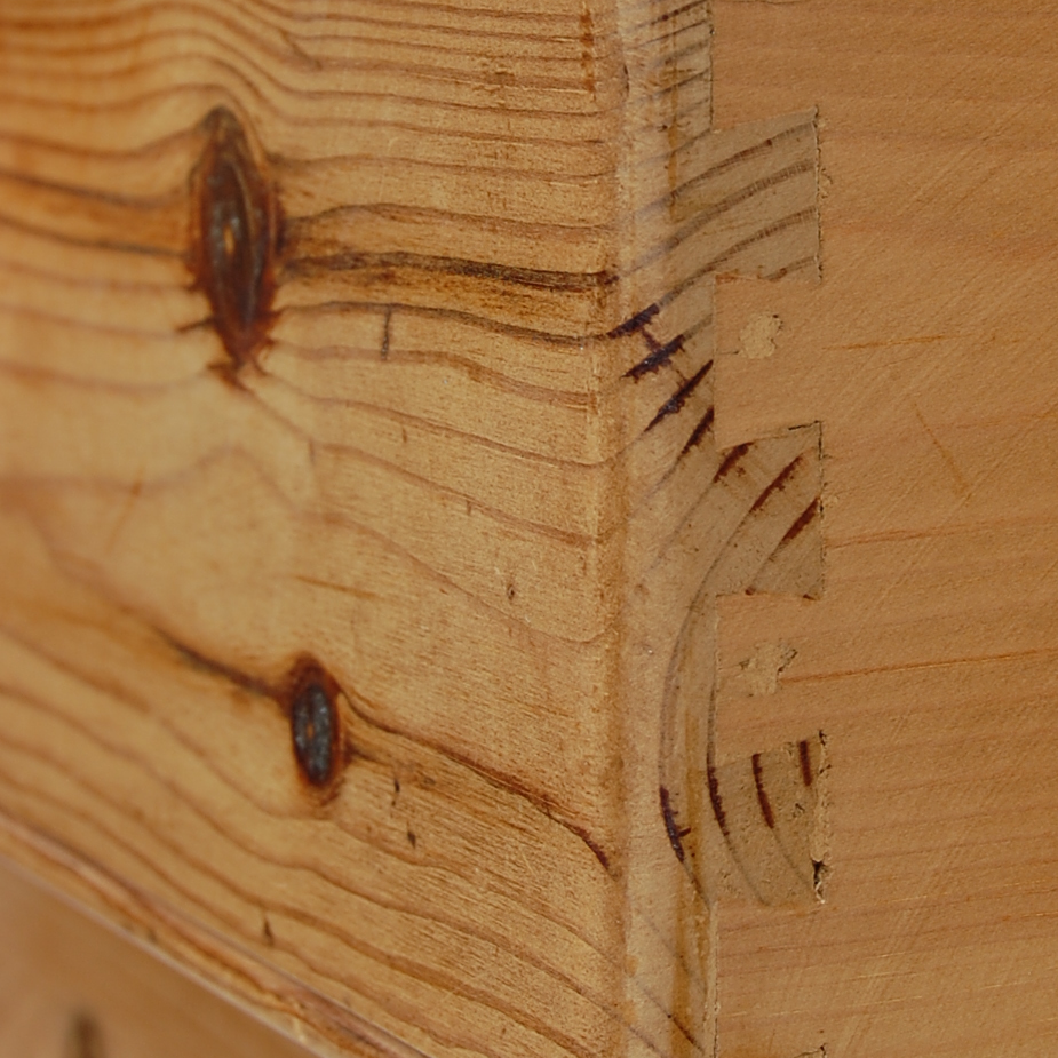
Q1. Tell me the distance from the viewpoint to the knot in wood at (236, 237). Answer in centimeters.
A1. The knot in wood at (236, 237) is at a depth of 45.7 cm.

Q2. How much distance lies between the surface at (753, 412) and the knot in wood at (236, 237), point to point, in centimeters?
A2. Between the surface at (753, 412) and the knot in wood at (236, 237), the distance is 9.0 cm.

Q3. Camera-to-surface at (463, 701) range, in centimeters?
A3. Seen from the camera, the surface at (463, 701) lies at a depth of 41.4 cm.

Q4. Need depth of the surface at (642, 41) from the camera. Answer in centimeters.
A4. The picture puts the surface at (642, 41) at a depth of 38.5 cm.

